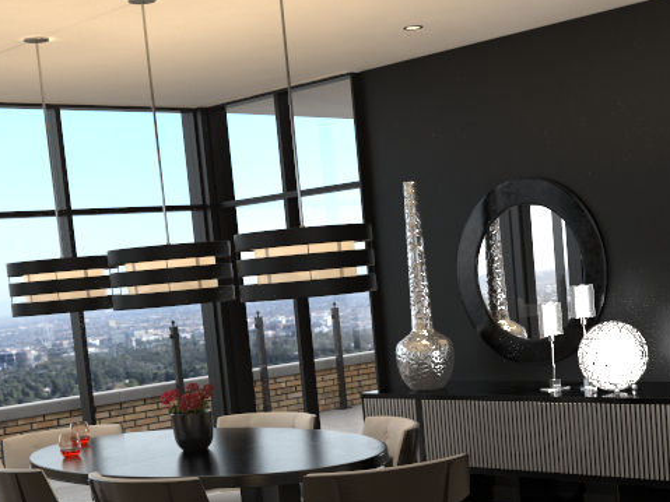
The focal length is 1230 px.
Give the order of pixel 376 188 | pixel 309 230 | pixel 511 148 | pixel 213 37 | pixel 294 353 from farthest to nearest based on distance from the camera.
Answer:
pixel 294 353 → pixel 376 188 → pixel 511 148 → pixel 213 37 → pixel 309 230

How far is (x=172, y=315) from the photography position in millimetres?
8858

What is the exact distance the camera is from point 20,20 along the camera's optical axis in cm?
577

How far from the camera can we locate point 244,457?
508 centimetres

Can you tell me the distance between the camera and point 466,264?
24.3ft

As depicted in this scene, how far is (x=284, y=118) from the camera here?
337 inches

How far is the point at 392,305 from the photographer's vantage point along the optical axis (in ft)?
26.0

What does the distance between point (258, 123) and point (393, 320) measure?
180 cm

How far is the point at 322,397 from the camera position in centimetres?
845

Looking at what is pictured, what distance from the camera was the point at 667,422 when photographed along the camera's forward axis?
577cm

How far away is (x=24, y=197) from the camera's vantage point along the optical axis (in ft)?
26.8

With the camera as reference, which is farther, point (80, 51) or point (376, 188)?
point (376, 188)

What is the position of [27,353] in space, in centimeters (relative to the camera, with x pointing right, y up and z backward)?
(-199, -67, -808)

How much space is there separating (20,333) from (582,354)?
3.78m

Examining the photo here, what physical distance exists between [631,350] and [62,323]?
13.0ft

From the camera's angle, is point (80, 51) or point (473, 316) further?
point (473, 316)

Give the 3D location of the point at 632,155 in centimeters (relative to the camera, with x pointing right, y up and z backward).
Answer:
(157, 50, -657)

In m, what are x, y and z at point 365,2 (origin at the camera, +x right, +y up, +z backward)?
(0.15, 1.15, -5.98)

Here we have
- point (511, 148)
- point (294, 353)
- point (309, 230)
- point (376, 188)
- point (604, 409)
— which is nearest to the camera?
point (309, 230)

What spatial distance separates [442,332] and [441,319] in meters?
0.08

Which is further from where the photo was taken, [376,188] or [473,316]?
[376,188]

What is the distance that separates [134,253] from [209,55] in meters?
2.05

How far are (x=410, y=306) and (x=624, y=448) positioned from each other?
2.17 metres
